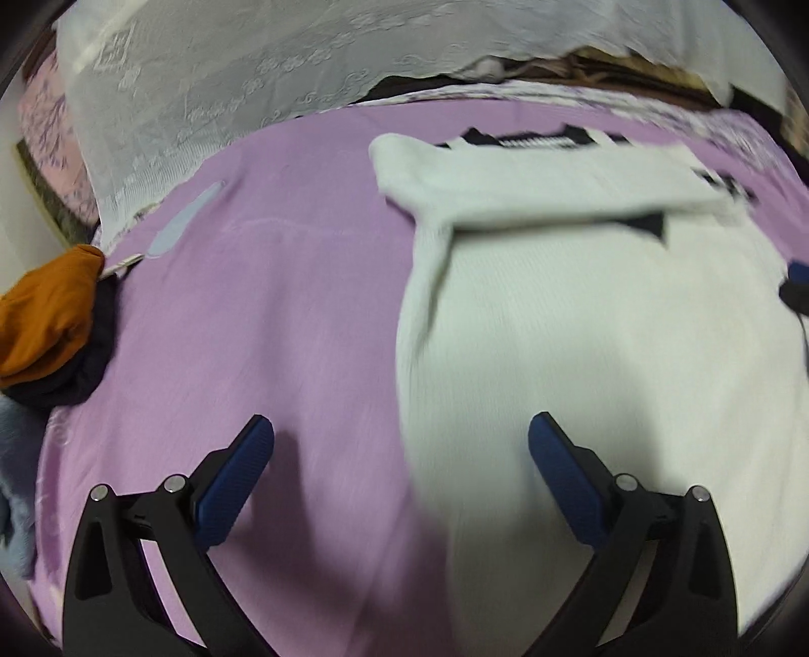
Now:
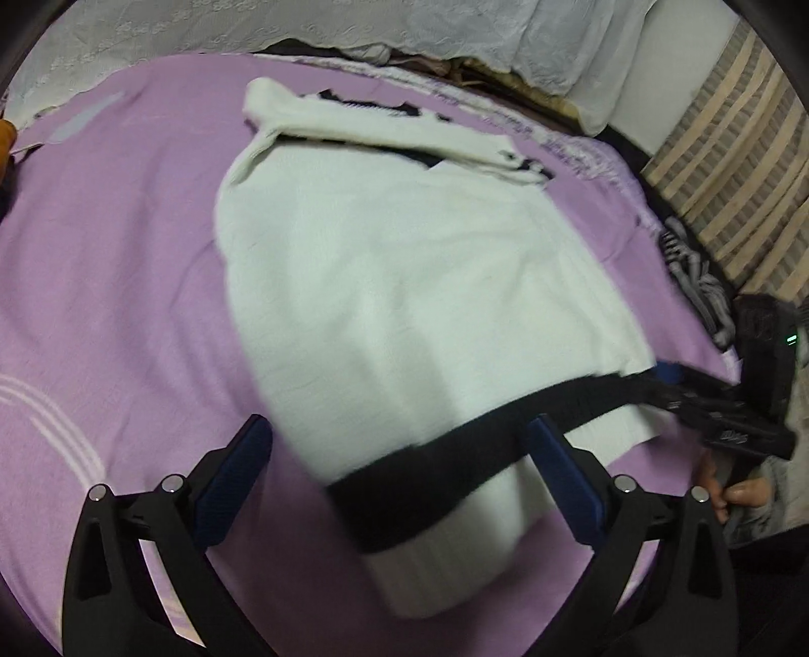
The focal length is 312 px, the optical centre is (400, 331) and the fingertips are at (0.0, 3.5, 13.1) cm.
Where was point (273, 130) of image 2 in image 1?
[442, 225]
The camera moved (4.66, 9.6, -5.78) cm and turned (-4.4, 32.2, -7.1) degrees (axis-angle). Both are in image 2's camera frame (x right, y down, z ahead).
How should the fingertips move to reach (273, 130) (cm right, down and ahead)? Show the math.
Match in image 1: (442, 225)
Lens distortion: too large to triangulate
Depth ≈ 20.2 cm
Right of the camera ≈ -10.5 cm
Down from the camera ≈ -16.6 cm
From the fingertips = (right, down, depth) − fingertips = (-10.5, -16.6, 20.2) − (0.0, 3.5, 13.1) = (-10.5, -20.1, 7.1) cm
Would the fingertips close on that exact spot? no
